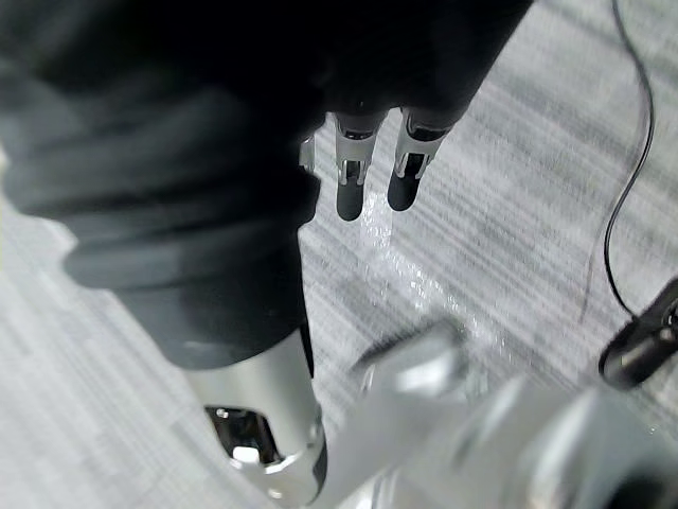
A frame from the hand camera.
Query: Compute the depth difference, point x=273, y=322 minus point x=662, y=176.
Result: Around -17.5 inches
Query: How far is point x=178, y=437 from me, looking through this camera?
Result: Around 27.0 inches
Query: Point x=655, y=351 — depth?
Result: Around 18.5 inches
